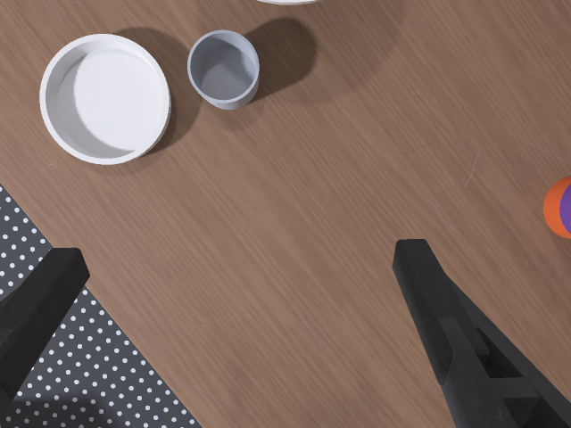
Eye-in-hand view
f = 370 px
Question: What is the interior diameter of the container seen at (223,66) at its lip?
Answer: 4.0 cm

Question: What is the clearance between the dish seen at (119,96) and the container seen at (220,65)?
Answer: 1.7 cm

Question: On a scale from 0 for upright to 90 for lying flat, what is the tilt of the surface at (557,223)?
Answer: 0°

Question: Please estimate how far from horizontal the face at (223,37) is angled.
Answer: 86°

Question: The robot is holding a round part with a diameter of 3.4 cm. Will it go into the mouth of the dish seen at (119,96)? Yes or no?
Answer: yes

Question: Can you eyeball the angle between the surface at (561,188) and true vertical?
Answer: 1°

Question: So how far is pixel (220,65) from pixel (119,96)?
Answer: 7.0 cm

